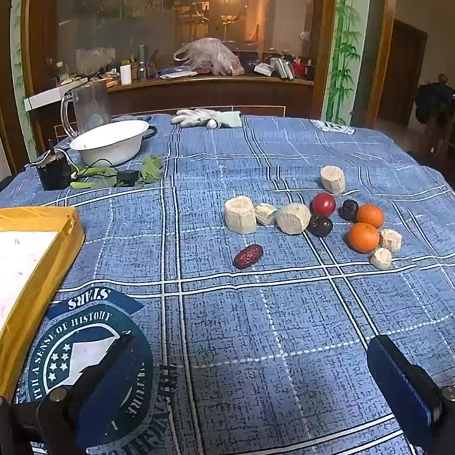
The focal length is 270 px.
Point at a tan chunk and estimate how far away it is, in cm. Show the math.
Position in the image: (239, 214)
Opposite edges: (237, 196), (242, 233)
Size in the image = sqrt((242 - 237)**2 + (233 - 196)**2) = 37 px
Real size ~ 4.0 cm
Depth = focal length * real size / size in the image = 270 * 4.0 / 37 = 29.2 cm
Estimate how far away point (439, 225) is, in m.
0.30
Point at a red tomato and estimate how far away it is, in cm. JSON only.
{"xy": [324, 202], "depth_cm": 30.9}
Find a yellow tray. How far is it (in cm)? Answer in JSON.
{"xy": [55, 259], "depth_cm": 20.3}
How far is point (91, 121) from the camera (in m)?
0.42
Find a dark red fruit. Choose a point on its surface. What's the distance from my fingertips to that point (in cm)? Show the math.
Where the fingertips would meet: pixel (254, 328), depth ~ 13.1 cm
Dark red fruit: pixel (251, 253), depth ~ 24.6 cm
Forward = object depth - fingertip depth = 24.6 - 13.1 = 11.5 cm
Right of the fingertips ~ -0.3 cm
Down from the fingertips ~ -3.9 cm
Distance = sqrt(forward**2 + right**2 + down**2) = sqrt(11.5**2 + (-0.3)**2 + (-3.9)**2) = 12.1 cm
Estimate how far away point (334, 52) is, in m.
0.84
